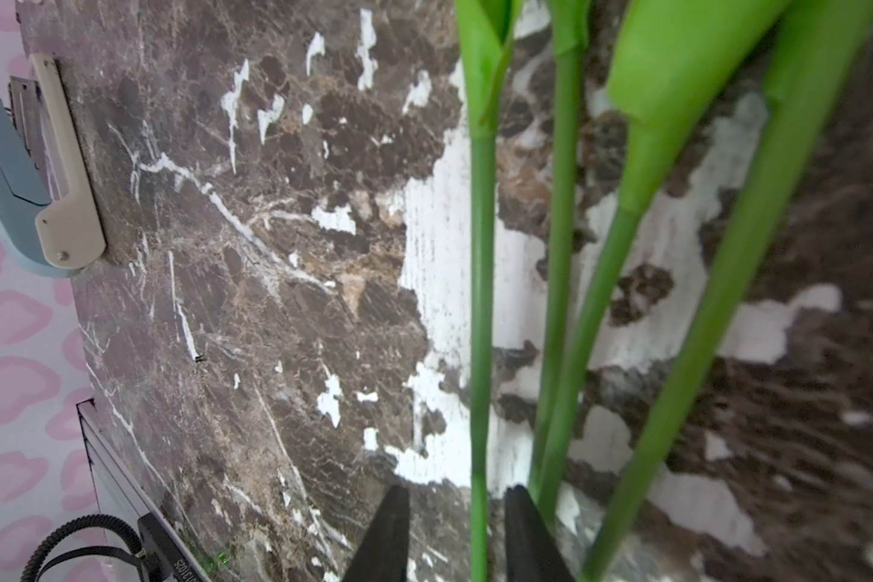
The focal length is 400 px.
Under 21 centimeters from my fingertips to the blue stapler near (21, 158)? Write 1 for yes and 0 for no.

0

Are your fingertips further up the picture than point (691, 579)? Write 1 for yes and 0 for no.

1

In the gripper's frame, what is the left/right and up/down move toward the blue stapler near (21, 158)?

left 30.0 centimeters / up 3.2 centimeters

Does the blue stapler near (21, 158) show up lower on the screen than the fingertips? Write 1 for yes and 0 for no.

0

